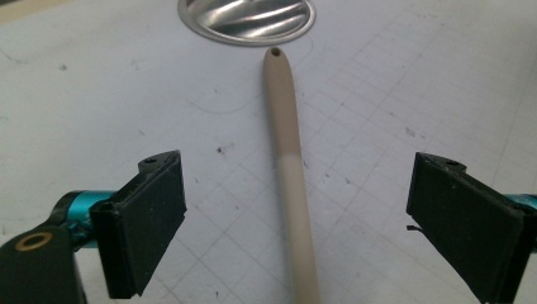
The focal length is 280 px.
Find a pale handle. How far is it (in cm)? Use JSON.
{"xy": [279, 85], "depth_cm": 21.0}
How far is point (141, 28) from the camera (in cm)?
26.5
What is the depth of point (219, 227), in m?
0.160
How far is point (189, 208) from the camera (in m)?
0.165
